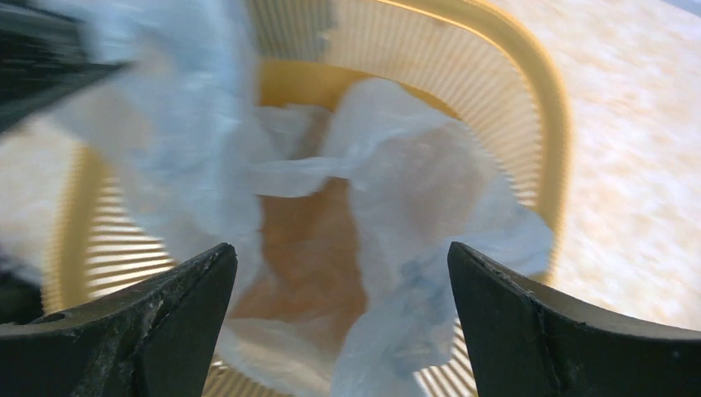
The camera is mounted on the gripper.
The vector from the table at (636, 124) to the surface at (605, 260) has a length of 19.9 centimeters.
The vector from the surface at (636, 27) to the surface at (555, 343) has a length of 64.5 centimeters.
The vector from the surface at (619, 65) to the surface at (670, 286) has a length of 31.5 centimeters.
